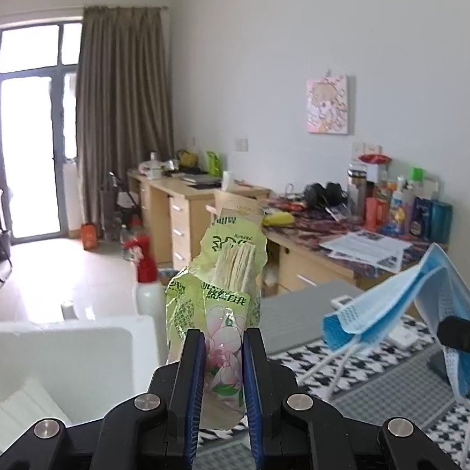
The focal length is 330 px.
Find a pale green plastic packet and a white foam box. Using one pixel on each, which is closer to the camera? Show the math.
Pale green plastic packet: pixel (199, 304), depth ≈ 12.5 cm
White foam box: pixel (89, 365), depth ≈ 26.3 cm
Depths: 12.5 < 26.3
Answer: pale green plastic packet
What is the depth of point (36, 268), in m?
2.765
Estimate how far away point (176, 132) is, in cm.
361.4
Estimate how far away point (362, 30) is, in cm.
117.7
